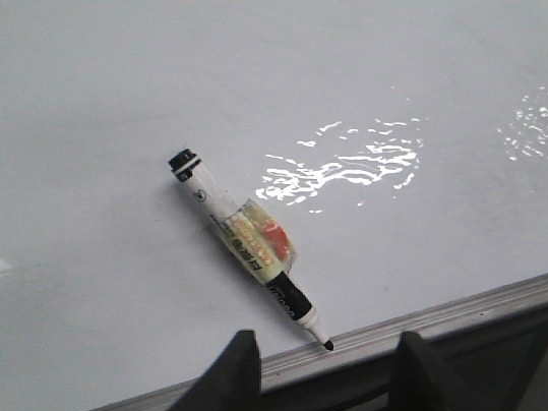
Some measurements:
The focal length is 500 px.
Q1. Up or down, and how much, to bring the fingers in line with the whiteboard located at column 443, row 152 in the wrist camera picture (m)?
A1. Nudge it 0.007 metres up.

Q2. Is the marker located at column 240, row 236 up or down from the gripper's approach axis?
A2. You'd move down.

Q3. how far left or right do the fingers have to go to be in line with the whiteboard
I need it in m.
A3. I'd say 0.074 metres to the right.

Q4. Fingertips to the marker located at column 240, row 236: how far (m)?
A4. Something like 0.147 metres.

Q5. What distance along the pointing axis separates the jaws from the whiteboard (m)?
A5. Looks like 0.198 metres.

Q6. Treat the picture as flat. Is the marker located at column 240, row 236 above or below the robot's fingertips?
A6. The marker located at column 240, row 236 appears above the robot's fingertips in the picture.

